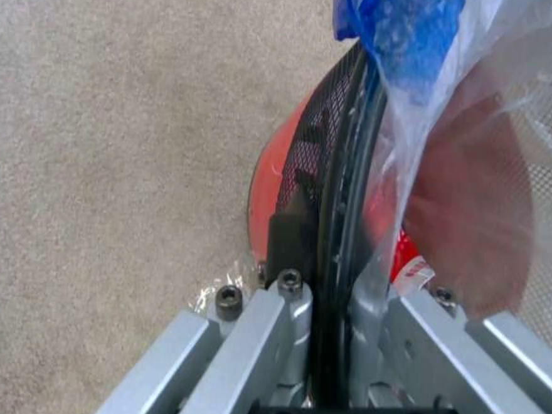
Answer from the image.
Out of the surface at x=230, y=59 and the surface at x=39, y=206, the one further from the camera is the surface at x=230, y=59.
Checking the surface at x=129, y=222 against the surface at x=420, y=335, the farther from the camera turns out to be the surface at x=129, y=222.
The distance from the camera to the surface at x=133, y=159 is 36.9 cm.
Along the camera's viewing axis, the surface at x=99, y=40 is 38.4 cm out.
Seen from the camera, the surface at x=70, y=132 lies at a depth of 35.8 cm.
